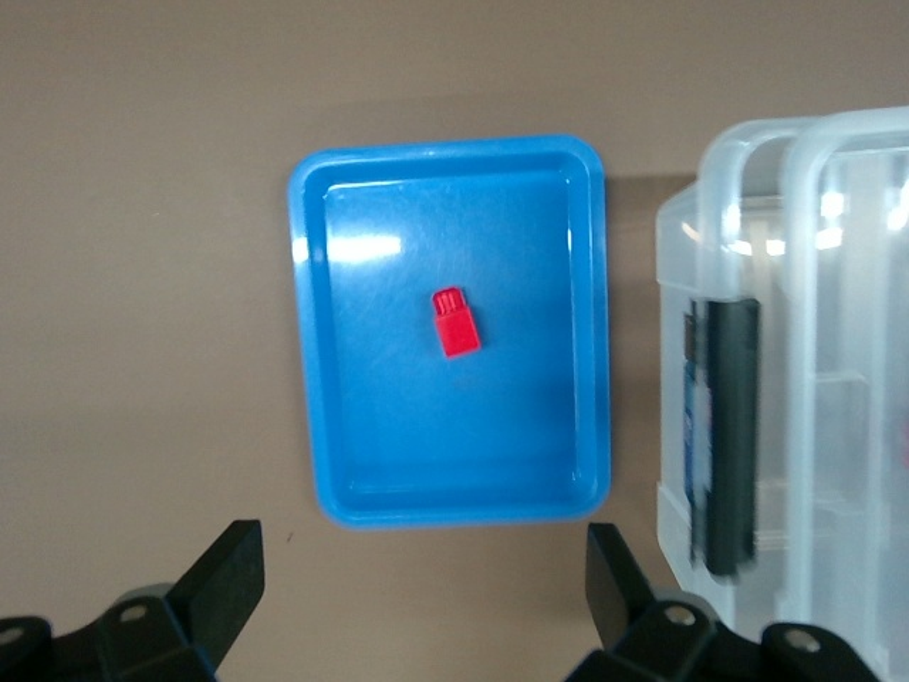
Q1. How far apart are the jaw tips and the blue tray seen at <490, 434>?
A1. Around 35.3 centimetres, I'd say.

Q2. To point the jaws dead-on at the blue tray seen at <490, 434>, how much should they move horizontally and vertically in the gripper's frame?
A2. It's 3.9 centimetres to the right and 4.9 centimetres down in the gripper's frame.

